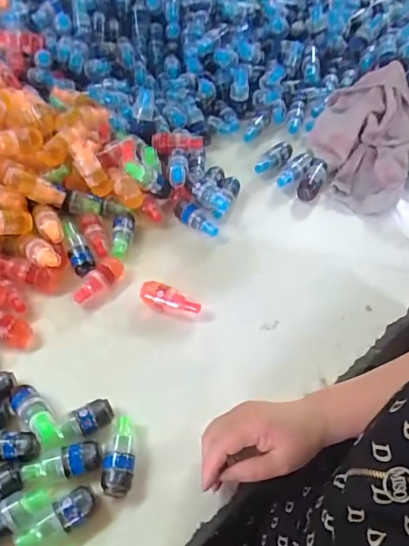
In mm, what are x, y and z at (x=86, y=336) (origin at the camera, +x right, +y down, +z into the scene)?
(-143, 79, 523)

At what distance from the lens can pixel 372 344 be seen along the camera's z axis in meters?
0.536

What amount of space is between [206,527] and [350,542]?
0.613ft

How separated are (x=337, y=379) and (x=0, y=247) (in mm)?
458

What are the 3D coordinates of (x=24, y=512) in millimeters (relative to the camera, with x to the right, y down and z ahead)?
(-165, 220, 377)

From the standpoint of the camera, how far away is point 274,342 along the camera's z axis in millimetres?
531

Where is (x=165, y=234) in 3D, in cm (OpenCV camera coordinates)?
(-5.8, -5.3, 63.8)

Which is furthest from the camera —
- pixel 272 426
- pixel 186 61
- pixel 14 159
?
pixel 186 61

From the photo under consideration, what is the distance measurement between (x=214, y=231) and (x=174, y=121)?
0.227 m

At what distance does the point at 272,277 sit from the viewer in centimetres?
58.8

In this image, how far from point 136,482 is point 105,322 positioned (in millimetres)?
201

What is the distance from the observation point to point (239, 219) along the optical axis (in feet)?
2.159

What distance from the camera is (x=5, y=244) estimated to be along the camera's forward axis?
1.915 ft

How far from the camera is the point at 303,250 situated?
24.48 inches

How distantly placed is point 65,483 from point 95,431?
5.6 cm

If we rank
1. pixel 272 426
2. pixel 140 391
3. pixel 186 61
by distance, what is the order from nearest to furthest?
1. pixel 272 426
2. pixel 140 391
3. pixel 186 61

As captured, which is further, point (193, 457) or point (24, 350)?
point (24, 350)

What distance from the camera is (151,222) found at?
0.644m

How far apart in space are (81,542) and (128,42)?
2.722 ft

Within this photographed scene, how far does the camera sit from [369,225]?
651 millimetres

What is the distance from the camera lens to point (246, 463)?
1.289ft

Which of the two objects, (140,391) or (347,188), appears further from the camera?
(347,188)

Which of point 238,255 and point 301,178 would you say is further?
point 301,178
